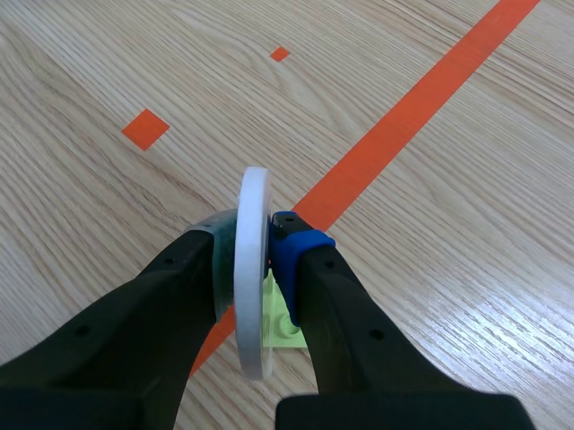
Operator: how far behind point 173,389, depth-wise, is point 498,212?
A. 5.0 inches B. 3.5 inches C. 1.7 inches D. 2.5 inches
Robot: B.
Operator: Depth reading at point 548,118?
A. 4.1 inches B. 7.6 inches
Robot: B.
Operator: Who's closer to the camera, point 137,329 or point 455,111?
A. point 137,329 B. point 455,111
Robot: A.
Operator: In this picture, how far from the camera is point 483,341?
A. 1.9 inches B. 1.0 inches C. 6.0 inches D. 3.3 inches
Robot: C.
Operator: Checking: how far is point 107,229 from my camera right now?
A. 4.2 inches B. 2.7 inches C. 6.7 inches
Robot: C.
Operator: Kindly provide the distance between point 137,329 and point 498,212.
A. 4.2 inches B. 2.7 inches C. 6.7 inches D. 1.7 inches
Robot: C.
